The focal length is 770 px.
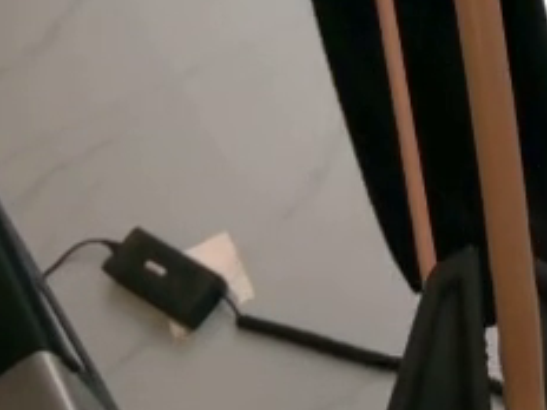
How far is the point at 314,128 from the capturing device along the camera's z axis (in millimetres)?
1481

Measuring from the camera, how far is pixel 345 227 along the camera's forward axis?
135.5cm

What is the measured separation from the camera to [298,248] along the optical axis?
1.355 meters

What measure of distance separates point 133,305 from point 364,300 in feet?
1.385

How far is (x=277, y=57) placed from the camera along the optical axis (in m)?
1.597

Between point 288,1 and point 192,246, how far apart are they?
0.581 meters

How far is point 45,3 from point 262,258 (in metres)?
0.887

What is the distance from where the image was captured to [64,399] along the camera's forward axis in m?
0.434

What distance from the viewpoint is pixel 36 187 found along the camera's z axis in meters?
1.609

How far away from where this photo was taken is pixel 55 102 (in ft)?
5.608

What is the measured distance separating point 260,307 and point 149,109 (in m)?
0.510

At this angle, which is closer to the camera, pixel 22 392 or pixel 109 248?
pixel 22 392

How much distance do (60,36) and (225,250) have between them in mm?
707

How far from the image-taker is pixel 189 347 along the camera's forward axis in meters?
1.338

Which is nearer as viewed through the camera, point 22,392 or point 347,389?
point 22,392

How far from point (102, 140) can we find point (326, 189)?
0.484 meters

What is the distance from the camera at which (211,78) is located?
1.611 meters

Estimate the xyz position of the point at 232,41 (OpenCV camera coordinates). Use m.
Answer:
(-0.075, -0.333, 1.653)

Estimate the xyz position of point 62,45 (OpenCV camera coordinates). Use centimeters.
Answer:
(-43.8, -33.5, 179.0)

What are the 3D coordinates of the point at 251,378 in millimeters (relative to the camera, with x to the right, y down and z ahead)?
(-35, 288, 1274)
